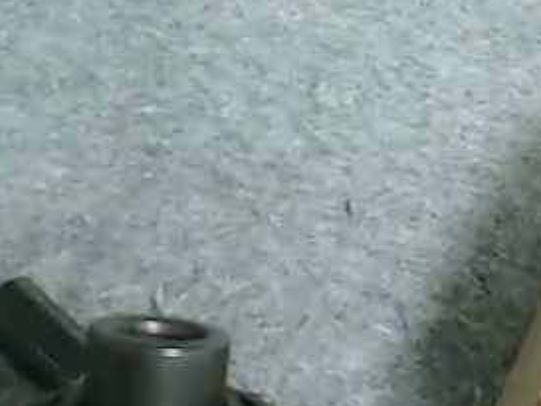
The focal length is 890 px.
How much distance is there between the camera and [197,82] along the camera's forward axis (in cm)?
31.2

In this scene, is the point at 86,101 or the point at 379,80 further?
the point at 379,80

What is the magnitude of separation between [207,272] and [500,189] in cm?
11.3

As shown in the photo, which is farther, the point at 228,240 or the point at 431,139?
the point at 431,139

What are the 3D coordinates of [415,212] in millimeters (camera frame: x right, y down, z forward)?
(46, 3, 289)

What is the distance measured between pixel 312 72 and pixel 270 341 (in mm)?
127

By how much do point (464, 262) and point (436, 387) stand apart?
5.0 centimetres

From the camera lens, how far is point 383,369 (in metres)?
0.24

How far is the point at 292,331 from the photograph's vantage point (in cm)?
24.2

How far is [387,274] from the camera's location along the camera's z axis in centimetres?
26.7

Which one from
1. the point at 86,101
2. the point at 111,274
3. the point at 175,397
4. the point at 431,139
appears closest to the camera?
the point at 175,397

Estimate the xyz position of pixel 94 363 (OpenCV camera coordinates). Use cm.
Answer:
(-2.4, 2.2, 12.2)

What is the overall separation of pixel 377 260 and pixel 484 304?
0.109 feet

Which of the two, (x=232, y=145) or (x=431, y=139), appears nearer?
(x=232, y=145)

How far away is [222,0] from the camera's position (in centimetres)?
35.2

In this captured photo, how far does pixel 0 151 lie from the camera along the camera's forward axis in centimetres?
26.6

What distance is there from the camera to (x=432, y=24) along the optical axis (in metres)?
0.37

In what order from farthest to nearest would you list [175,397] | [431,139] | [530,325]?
[431,139] > [530,325] > [175,397]

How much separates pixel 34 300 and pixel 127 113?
0.309 ft

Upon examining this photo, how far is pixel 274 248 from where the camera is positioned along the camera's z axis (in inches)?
10.35

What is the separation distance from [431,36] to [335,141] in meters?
0.09

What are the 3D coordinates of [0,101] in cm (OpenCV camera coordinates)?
(-8.6, -3.2, 28.2)

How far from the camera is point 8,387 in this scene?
0.21 metres
